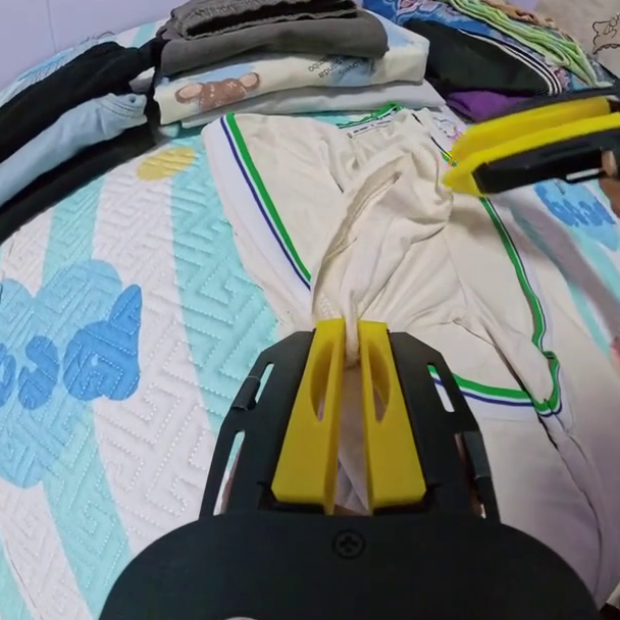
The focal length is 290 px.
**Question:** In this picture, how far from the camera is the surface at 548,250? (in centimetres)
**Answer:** Approx. 30.8 centimetres

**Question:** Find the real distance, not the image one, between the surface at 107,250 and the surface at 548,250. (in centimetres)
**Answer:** Approx. 55.9 centimetres

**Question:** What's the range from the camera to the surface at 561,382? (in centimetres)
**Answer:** Approx. 20.5 centimetres

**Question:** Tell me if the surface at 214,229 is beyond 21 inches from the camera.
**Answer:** No

